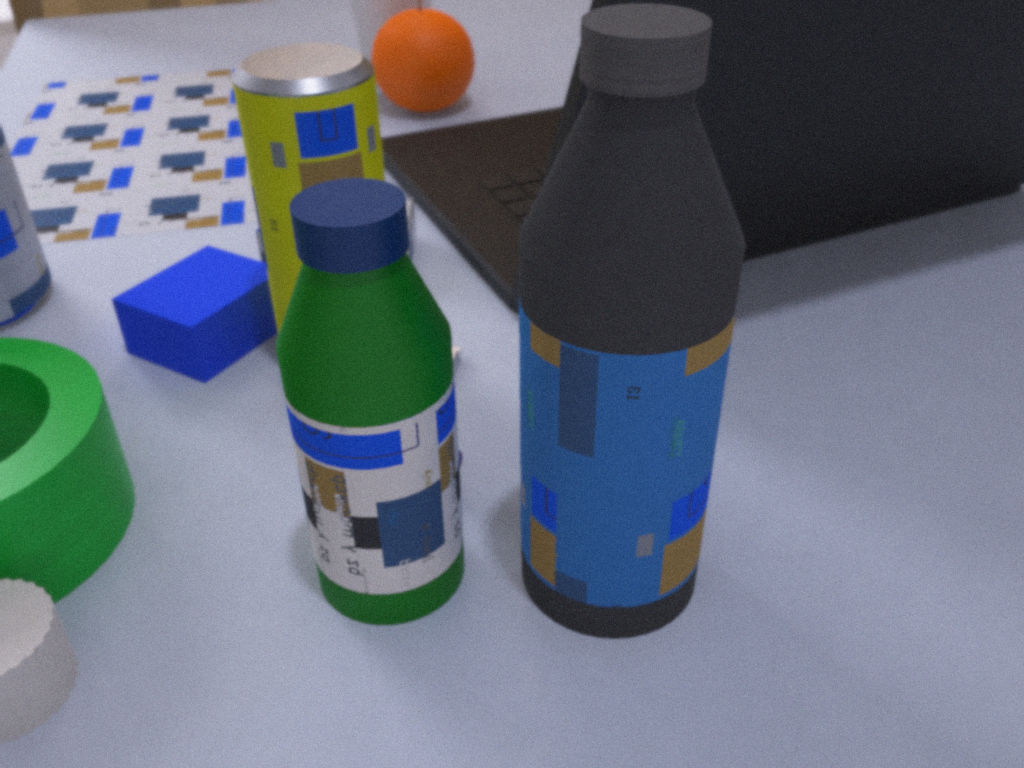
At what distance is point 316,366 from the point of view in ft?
0.823

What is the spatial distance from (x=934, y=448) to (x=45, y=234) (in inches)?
18.68

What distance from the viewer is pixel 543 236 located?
0.237 meters

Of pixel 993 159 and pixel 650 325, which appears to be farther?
pixel 993 159

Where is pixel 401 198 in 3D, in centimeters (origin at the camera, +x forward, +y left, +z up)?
(24.7, 2.9, 4.8)

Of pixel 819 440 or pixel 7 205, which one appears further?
pixel 7 205

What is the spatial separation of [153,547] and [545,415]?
0.163 metres

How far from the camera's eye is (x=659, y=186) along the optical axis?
0.222 meters

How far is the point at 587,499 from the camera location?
0.268 metres

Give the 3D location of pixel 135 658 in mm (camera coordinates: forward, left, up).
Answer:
(296, 118, -86)

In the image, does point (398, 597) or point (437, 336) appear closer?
point (437, 336)

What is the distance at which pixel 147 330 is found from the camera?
16.43 inches

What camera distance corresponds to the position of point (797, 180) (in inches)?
17.84

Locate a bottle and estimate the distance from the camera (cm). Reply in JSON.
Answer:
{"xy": [625, 332], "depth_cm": 23.3}

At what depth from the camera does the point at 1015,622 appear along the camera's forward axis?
0.997 feet

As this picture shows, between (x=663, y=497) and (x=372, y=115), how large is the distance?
0.618 feet

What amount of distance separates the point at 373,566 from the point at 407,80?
451 millimetres

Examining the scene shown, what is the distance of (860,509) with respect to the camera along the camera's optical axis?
0.347 m
